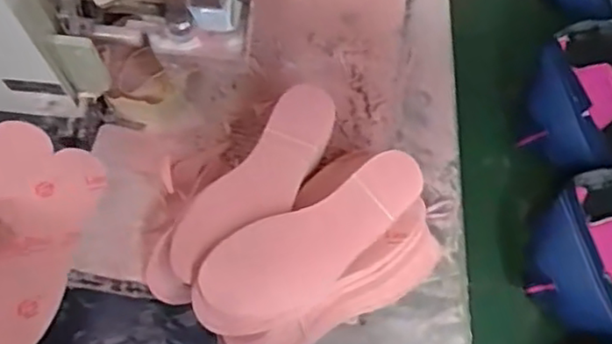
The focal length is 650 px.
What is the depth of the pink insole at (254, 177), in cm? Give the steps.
Edge pixels: (331, 99), (178, 278)
Actual size ≈ 20.5 cm
Size in pixels = √((331 − 178)² + (278 − 99)²) = 235 px
Depth = focal length × actual size / size in pixels = 650 × 20.5 / 235 = 56.7 cm
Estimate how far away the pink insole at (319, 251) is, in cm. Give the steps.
Edge pixels: (207, 303), (423, 183)
Actual size ≈ 20.5 cm
Size in pixels = √((423 − 207)² + (303 − 183)²) = 247 px
Depth = focal length × actual size / size in pixels = 650 × 20.5 / 247 = 53.9 cm
